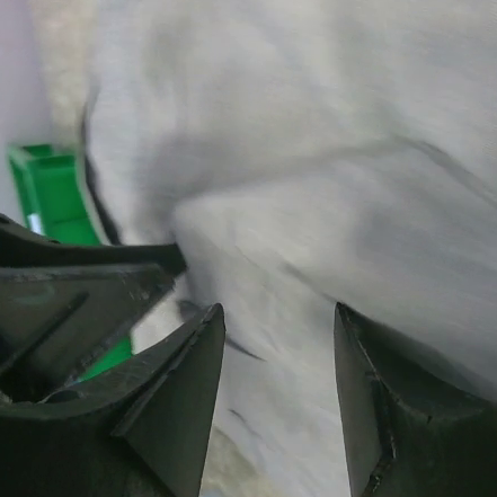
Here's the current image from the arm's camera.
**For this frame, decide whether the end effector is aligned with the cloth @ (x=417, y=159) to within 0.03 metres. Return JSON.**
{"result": false}

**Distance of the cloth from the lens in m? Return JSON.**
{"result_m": 0.124}

